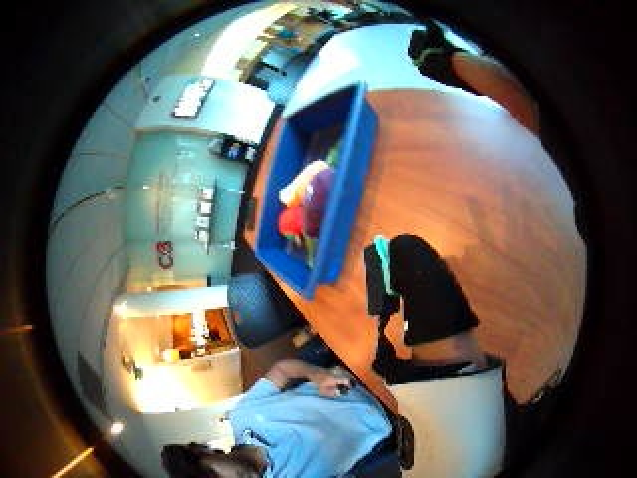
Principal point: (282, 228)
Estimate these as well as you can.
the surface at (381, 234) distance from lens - 0.23 m
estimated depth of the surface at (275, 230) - 0.44 m
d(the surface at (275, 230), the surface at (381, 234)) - 0.28 m
